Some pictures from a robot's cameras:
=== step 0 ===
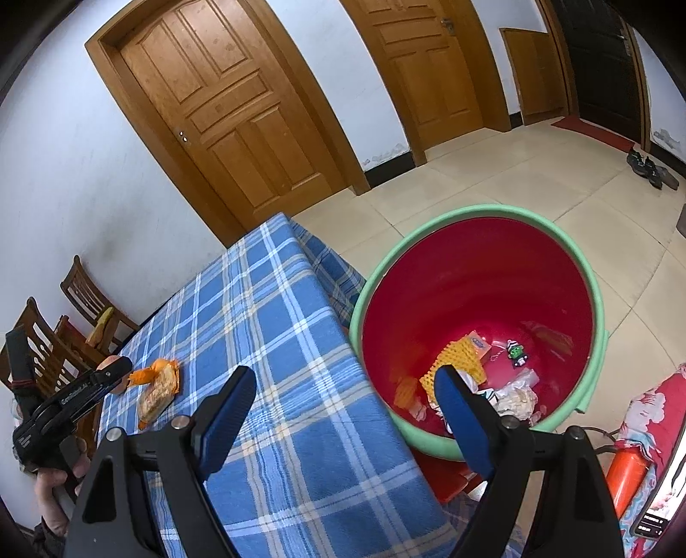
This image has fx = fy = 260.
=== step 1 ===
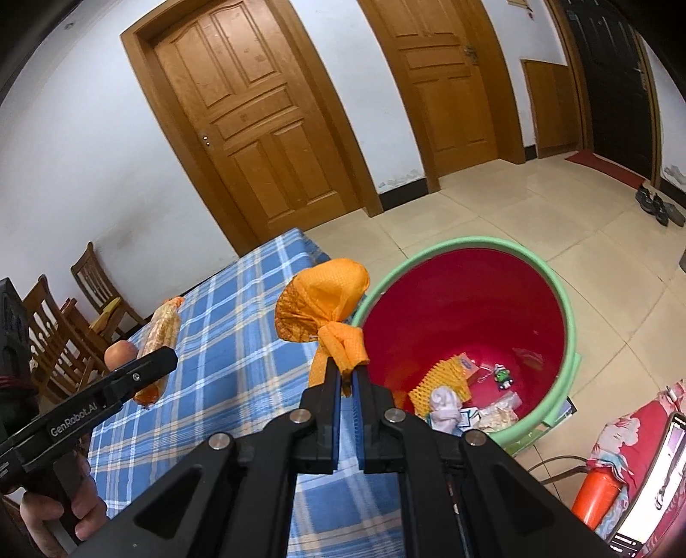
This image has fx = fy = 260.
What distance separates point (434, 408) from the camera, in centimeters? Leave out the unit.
34.0
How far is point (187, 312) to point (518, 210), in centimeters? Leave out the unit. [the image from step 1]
155.3
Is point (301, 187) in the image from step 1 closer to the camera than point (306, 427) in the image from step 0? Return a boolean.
False
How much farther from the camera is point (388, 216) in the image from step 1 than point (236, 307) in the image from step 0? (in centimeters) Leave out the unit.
128.9
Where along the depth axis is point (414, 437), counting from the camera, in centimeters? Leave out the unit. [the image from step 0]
16.2
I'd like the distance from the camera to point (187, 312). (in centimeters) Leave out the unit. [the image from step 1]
42.8
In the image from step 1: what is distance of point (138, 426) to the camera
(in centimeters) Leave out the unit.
26.2
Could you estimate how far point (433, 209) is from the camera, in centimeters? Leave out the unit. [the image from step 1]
147.8
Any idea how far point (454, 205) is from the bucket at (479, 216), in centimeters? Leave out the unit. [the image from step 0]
105.0
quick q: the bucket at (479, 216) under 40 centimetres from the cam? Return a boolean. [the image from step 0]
True
